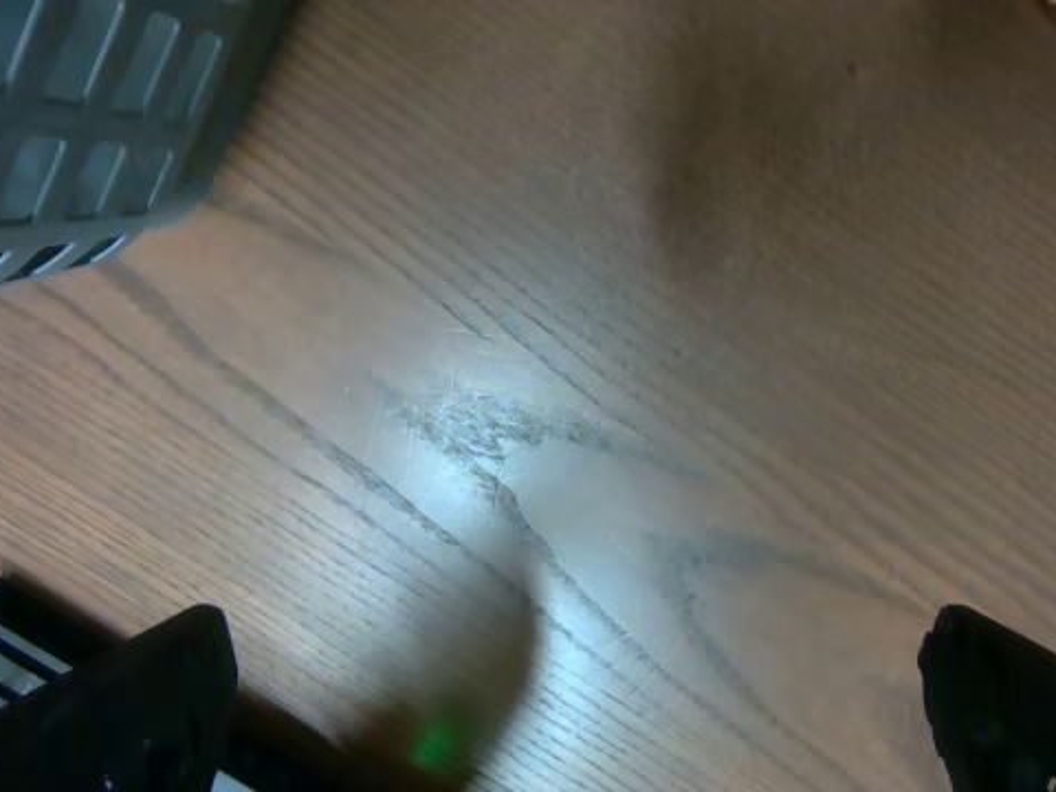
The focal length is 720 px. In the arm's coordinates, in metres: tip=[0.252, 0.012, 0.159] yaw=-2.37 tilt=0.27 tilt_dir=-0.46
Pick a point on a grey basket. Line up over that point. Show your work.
Grey basket: pixel (53, 108)
Where the gripper would land: (611, 399)
Error right in the image ≈ -0.123 m
Error up in the image ≈ 0.083 m
Image right, in the arm's axes = (cos(yaw), sin(yaw)) = (cos(-2.37), sin(-2.37)) = (-0.717, -0.697)
Image up, in the arm's axes = (-sin(yaw), cos(yaw)) = (0.697, -0.717)
Move = error right · image right + error up · image up = -0.123 · (-0.717, -0.697) + 0.083 · (0.697, -0.717) = (0.146, 0.026) m
Goal = tip + move = (0.252, 0.012) + (0.146, 0.026) = (0.398, 0.038) m
Distance to move = √(0.146² + 0.026²) = 0.148 m
Lined up to begin with (within 0.02 m)? 0.148 ≥ 0.02, so no
